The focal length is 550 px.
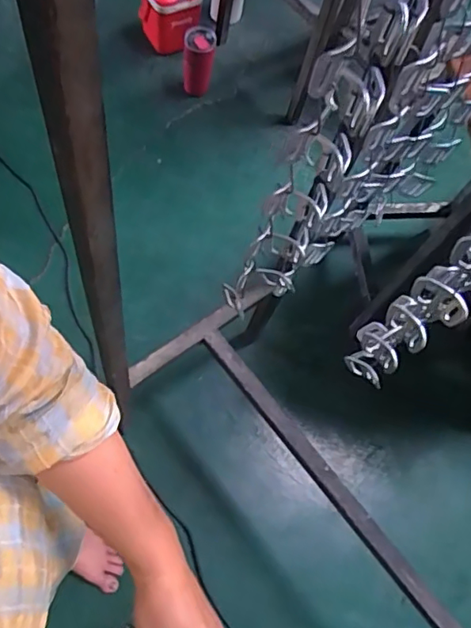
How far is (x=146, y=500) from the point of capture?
424 mm

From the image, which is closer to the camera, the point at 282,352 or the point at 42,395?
the point at 42,395

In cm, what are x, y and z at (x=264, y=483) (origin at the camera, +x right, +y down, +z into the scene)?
(5.9, 37.1, 122.2)

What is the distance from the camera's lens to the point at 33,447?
0.369 meters

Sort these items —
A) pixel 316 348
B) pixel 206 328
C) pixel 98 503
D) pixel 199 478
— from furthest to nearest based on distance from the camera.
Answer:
pixel 316 348 → pixel 199 478 → pixel 206 328 → pixel 98 503

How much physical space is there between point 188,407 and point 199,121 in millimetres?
833

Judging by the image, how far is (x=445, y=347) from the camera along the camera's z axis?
1366 millimetres

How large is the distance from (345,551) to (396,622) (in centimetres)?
15.3

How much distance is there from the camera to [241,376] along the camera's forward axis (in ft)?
3.143

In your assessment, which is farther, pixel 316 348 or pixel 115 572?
pixel 316 348

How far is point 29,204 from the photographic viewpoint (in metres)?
1.451

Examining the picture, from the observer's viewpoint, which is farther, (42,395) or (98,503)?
(98,503)

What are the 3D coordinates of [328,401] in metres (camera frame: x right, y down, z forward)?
(0.228, 0.218, 1.408)

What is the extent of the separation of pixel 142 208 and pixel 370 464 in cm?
88.5

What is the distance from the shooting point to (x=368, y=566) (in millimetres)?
1175

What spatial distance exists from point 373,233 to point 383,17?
1.270 meters

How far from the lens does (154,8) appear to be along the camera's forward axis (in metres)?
1.520

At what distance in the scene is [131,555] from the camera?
1.385 feet

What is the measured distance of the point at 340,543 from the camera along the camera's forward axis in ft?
3.923

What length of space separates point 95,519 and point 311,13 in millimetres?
1301

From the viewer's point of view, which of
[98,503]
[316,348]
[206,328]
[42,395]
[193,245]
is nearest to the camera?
[42,395]

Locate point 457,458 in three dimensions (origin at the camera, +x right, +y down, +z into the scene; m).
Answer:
(0.494, 0.325, 1.291)

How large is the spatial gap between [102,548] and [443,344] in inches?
35.57
